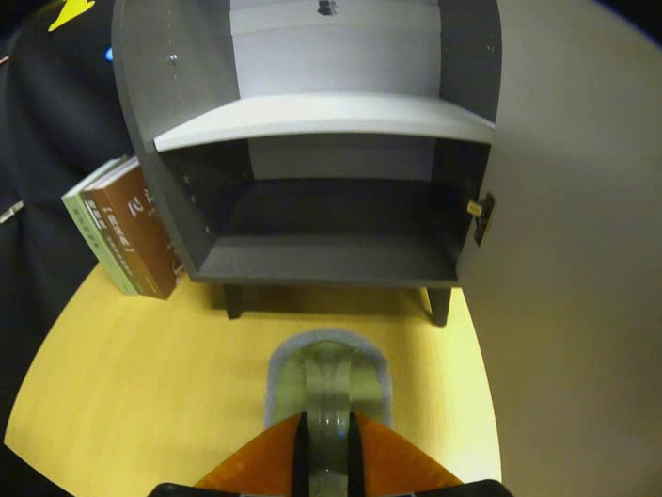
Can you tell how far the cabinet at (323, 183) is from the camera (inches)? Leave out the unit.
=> 21.8
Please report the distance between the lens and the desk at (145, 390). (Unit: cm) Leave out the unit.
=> 33.4
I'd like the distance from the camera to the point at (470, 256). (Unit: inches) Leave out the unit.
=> 12.1
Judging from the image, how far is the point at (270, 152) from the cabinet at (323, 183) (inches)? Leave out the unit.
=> 4.8
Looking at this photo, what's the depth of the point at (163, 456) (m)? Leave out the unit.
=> 0.252
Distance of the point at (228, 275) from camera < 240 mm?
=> no
